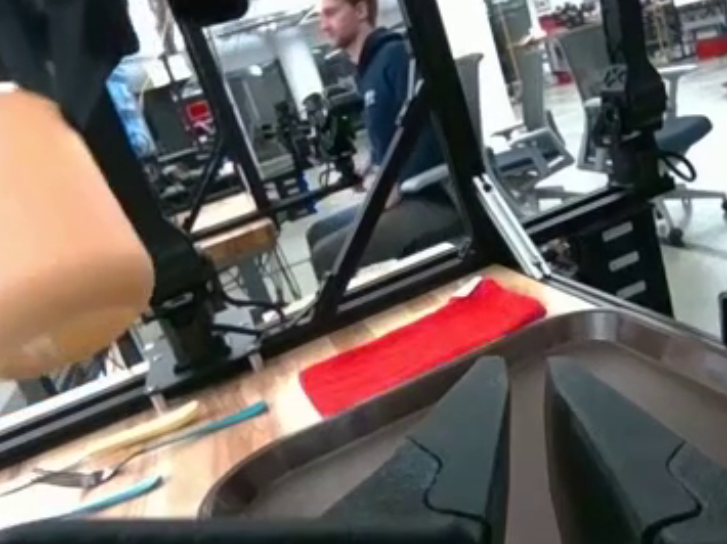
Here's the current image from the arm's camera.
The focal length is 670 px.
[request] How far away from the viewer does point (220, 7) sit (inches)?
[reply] 14.7 in
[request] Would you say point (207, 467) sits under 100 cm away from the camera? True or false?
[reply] True
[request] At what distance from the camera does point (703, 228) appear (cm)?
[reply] 308.0 cm
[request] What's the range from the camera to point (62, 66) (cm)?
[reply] 31.4 cm
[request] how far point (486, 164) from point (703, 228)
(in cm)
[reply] 274.3 cm
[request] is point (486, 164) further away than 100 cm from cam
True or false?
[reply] False
